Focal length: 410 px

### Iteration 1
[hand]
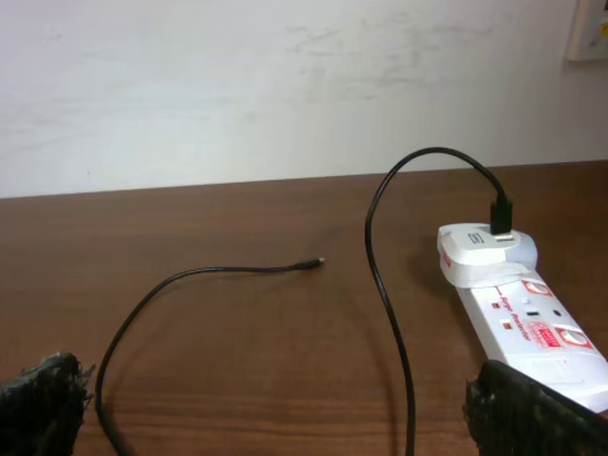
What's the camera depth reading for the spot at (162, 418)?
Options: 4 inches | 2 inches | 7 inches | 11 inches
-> 11 inches
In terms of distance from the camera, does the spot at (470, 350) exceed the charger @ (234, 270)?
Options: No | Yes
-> No
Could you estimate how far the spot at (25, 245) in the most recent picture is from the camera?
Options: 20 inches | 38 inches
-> 20 inches

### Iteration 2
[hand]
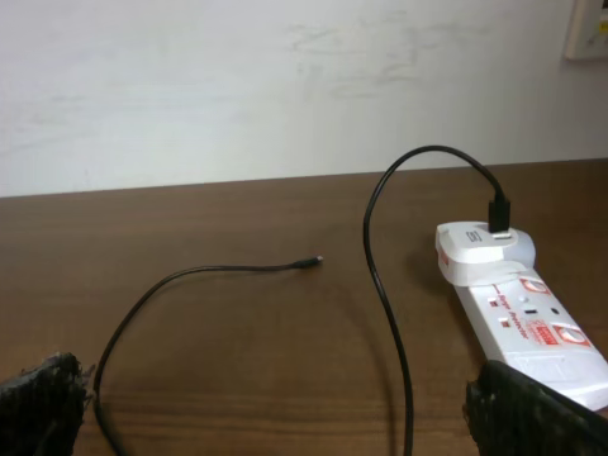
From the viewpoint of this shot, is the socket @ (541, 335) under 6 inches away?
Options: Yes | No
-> No
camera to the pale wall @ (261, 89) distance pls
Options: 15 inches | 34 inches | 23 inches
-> 23 inches
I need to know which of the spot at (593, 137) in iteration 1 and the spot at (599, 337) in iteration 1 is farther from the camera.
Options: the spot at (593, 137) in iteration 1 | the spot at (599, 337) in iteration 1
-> the spot at (593, 137) in iteration 1
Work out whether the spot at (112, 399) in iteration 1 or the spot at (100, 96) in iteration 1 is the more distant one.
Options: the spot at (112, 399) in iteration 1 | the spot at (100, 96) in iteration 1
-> the spot at (100, 96) in iteration 1

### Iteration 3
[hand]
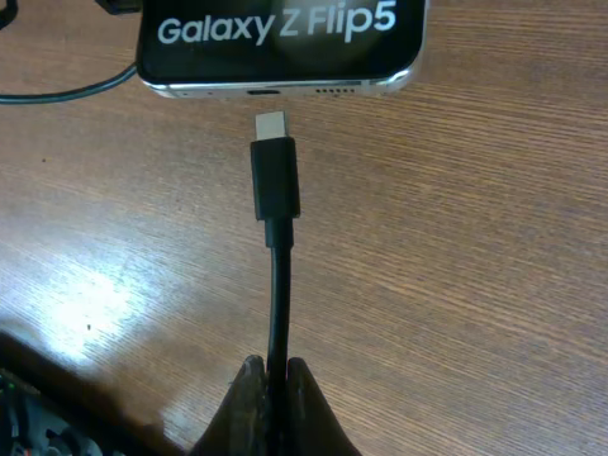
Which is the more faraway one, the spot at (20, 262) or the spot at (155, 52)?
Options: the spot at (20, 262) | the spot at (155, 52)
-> the spot at (20, 262)
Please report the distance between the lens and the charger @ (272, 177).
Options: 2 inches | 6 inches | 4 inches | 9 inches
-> 4 inches
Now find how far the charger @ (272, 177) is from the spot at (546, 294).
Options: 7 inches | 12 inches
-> 7 inches
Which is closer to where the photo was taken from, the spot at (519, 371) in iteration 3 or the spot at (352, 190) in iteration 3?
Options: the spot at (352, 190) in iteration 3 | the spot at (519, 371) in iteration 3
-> the spot at (519, 371) in iteration 3
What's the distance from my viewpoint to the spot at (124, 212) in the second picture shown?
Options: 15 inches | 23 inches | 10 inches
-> 23 inches
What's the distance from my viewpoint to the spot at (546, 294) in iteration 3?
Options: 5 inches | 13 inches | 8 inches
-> 8 inches
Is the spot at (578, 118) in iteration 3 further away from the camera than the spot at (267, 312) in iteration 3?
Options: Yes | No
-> No
